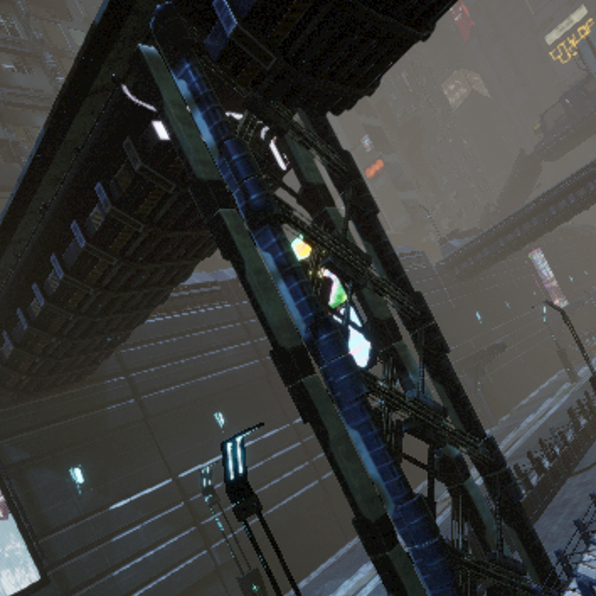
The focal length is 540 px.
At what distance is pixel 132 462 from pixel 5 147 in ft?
79.8

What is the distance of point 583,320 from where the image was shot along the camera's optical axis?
173 feet

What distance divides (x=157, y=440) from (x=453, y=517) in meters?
13.5

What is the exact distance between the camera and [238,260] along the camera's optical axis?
904cm

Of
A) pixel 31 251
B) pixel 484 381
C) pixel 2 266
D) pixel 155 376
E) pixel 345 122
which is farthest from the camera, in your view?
pixel 345 122

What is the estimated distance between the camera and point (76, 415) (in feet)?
62.9

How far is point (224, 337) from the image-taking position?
24205 millimetres

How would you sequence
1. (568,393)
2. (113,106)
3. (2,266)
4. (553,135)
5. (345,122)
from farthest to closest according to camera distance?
(345,122)
(553,135)
(568,393)
(2,266)
(113,106)

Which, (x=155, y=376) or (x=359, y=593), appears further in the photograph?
(x=155, y=376)

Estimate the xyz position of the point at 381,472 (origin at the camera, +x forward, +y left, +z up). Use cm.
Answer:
(763, -124, -259)

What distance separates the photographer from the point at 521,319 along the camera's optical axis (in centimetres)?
4350

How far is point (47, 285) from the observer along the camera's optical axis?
1378 centimetres

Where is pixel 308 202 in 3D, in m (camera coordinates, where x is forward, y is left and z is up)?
(11.07, -0.30, 1.81)

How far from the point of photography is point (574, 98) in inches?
2105

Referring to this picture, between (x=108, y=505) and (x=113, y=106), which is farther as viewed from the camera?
(x=108, y=505)

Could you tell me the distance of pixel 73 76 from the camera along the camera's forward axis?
9875 millimetres

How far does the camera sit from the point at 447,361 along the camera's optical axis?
964 cm

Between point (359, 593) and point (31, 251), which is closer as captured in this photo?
point (31, 251)

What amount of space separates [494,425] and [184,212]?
1099 inches

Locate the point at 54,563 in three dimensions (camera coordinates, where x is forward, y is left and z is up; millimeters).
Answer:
(16564, 7060, -7937)

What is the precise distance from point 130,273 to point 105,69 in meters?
4.33

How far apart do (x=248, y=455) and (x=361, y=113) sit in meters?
66.0

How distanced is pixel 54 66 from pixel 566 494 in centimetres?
4027
